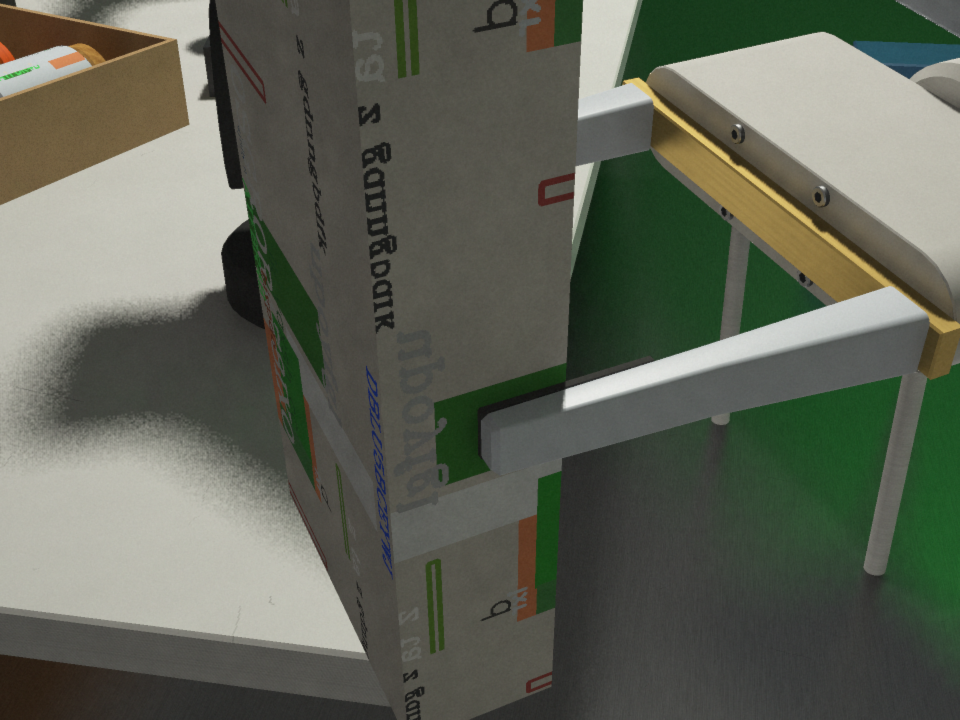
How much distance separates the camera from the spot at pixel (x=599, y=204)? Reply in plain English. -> The distance from the camera to the spot at pixel (x=599, y=204) is 2.6 m.
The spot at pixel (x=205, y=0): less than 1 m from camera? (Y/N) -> N
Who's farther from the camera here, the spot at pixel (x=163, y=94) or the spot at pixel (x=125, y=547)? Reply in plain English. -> Between the spot at pixel (x=125, y=547) and the spot at pixel (x=163, y=94), the one that lies farther from the camera is the spot at pixel (x=163, y=94).
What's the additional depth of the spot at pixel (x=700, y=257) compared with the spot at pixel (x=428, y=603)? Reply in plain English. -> Relative to the camera, the spot at pixel (x=700, y=257) is deeper than the spot at pixel (x=428, y=603) by 2.1 m.
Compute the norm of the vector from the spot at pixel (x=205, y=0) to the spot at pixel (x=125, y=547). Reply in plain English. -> distance from the spot at pixel (x=205, y=0) to the spot at pixel (x=125, y=547) is roughly 1.0 m
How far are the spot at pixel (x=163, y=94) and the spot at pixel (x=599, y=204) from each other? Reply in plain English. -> The direct distance between the spot at pixel (x=163, y=94) and the spot at pixel (x=599, y=204) works out to 1.7 m.
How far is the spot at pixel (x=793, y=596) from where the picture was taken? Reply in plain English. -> In this image, the depth of the spot at pixel (x=793, y=596) is roughly 1.5 m.
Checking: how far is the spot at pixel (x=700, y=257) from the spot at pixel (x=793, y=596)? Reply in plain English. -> As the crow flies, the spot at pixel (x=700, y=257) to the spot at pixel (x=793, y=596) is 1.0 m.
